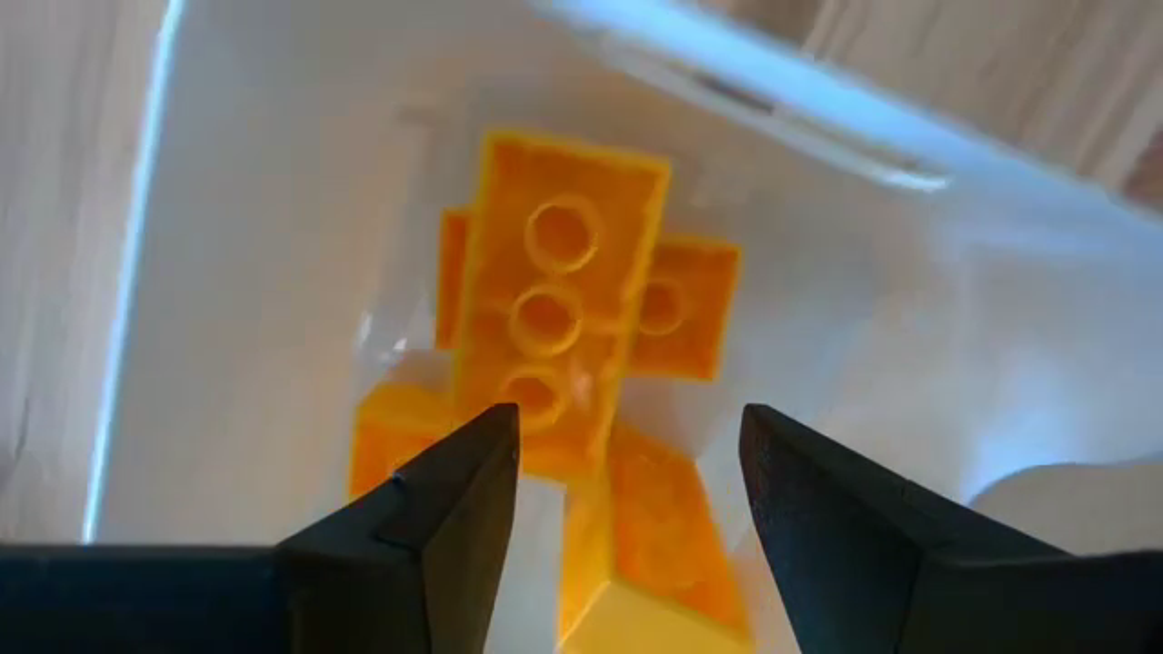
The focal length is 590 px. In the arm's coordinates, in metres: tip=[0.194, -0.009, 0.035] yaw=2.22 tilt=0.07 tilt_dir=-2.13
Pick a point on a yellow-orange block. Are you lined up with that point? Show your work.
Yellow-orange block: at (406, 420)
Spot straight below the gripper: (631, 371)
Offset right in the image: about -0.055 m
Offset up in the image: about -0.012 m
Image right, in the arm's axes = (cos(yaw), sin(yaw)) = (cos(2.22), sin(2.22)) = (-0.605, 0.797)
Image up, in the arm's axes = (-sin(yaw), cos(yaw)) = (-0.797, -0.605)
Move = offset right * image right + offset up * image up = -0.055 * (-0.605, 0.797) + (-0.012) * (-0.797, -0.605) = (0.043, -0.037) m
Target = tip + move = (0.194, -0.009) + (0.043, -0.037) = (0.237, -0.046) m
Length of the move = sqrt(0.043^2 + (-0.037)^2) = 0.057 m
Lined up (within 0.02 m)? 0.057 >= 0.02, so no
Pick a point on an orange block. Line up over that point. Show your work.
Orange block: at (676, 351)
Spot straight below the gripper: (631, 371)
Offset right in the image: about 0.011 m
Offset up in the image: about 0.004 m
Image right, in the arm's axes = (cos(yaw), sin(yaw)) = (cos(2.22), sin(2.22)) = (-0.605, 0.797)
Image up, in the arm's axes = (-sin(yaw), cos(yaw)) = (-0.797, -0.605)
Move = offset right * image right + offset up * image up = 0.011 * (-0.605, 0.797) + 0.004 * (-0.797, -0.605) = (-0.010, 0.006) m
Target = tip + move = (0.194, -0.009) + (-0.010, 0.006) = (0.184, -0.003) m
Length of the move = sqrt((-0.010)^2 + 0.006^2) = 0.012 m
Already lined up (within 0.02 m)? 0.012 < 0.02, so yes
